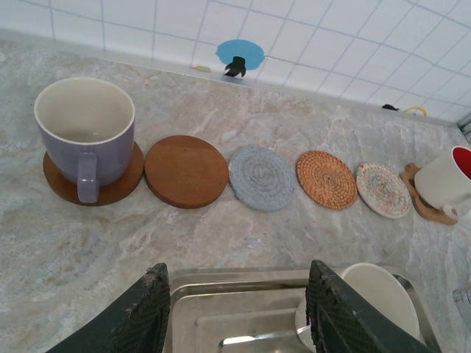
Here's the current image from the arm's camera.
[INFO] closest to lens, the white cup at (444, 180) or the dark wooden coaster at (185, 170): The dark wooden coaster
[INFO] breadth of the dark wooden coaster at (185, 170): 11 centimeters
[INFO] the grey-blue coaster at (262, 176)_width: 10 centimeters
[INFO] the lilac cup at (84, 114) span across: 9 centimeters
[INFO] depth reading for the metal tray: 31 centimeters
